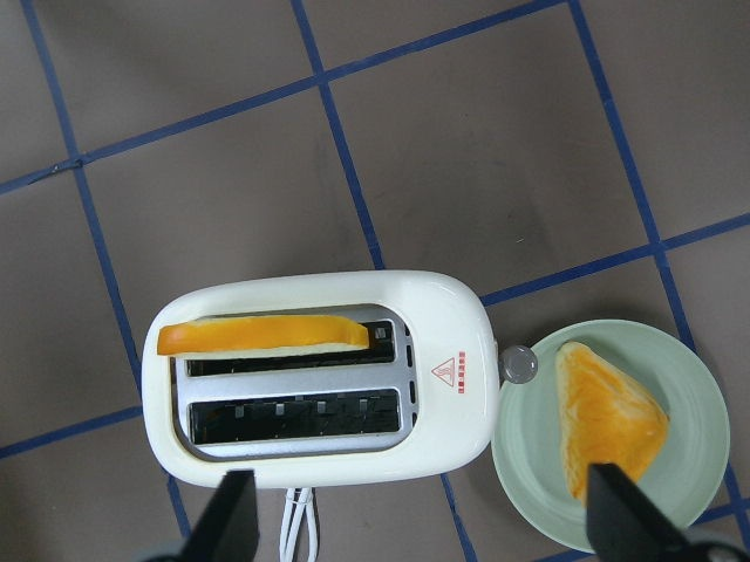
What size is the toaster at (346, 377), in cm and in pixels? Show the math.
True span ≈ 21.9 cm
Edges: (143, 392), (497, 367)
Span in pixels = √((497 − 143)² + (392 − 367)²) = 355 px
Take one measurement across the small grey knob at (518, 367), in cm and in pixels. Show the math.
True span ≈ 2.4 cm
Edges: (518, 345), (518, 383)
Span in pixels = 383 − 345 = 38 px
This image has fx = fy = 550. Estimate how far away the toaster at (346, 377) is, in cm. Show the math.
Depth = focal length × true span / span in pixels = 550 × 21.9 / 355 = 33.9 cm
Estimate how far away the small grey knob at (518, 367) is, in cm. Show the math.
Depth = focal length × true span / span in pixels = 550 × 2.4 / 38 = 34.7 cm
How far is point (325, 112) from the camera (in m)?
0.50
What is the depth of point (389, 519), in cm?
49.1
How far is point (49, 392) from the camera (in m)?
0.51
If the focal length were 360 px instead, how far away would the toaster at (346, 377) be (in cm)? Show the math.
Depth = focal length × true span / span in pixels = 360 × 21.9 / 355 = 22.2 cm
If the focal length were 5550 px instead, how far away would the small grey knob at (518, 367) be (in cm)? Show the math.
Depth = focal length × true span / span in pixels = 5550 × 2.4 / 38 = 350.5 cm
